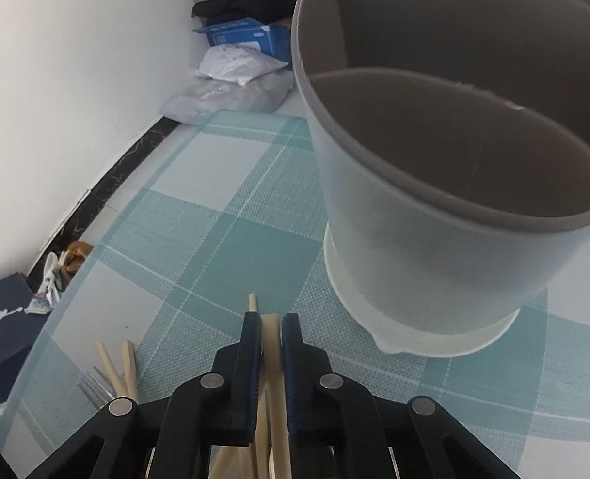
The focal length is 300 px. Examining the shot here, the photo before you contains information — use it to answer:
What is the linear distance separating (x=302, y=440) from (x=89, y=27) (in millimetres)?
1074

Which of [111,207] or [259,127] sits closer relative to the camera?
[259,127]

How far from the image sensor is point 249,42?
3.272 feet

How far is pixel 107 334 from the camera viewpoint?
156mm

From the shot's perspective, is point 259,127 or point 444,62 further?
point 259,127

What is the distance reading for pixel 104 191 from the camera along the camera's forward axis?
0.869 metres

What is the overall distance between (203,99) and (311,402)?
3.408 feet

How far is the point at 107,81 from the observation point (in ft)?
2.403

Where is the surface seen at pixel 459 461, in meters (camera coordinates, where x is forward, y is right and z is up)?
(0.046, 0.039, -0.050)

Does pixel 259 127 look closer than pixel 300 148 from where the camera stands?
No

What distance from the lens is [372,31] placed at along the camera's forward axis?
0.081 metres

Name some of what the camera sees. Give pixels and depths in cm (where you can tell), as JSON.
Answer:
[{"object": "grey utensil holder", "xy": [457, 141]}, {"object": "pale wooden chopstick", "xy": [275, 372]}, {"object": "fork", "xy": [89, 389], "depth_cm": 13.5}, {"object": "teal-and-white checked tablecloth", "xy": [186, 237], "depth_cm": 19.1}]

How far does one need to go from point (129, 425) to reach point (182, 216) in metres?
0.167

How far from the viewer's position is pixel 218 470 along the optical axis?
106mm

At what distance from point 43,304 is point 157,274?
0.654 metres

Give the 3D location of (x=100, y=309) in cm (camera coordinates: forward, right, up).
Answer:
(16.7, -13.0, -4.7)

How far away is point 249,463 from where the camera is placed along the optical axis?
0.349 ft

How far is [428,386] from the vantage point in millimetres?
122
